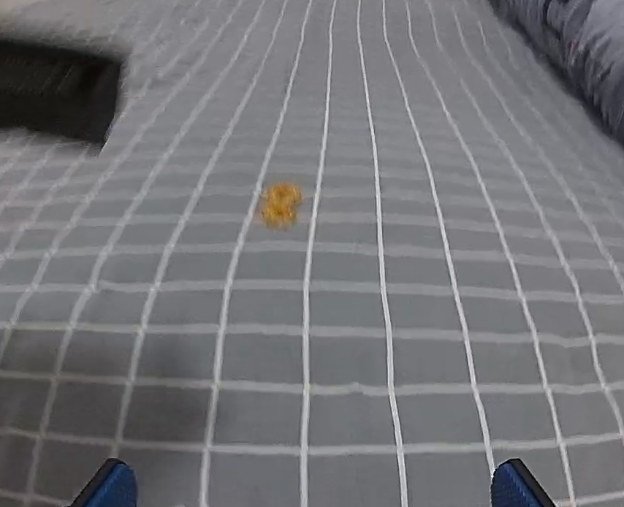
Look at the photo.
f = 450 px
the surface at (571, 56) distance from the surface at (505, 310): 60 centimetres
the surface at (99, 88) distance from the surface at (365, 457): 20 centimetres
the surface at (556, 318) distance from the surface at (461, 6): 89 centimetres
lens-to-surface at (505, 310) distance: 28 centimetres
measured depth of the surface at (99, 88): 10 centimetres
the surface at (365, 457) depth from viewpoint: 21 centimetres
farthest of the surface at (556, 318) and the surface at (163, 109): the surface at (163, 109)
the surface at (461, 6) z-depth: 89 centimetres
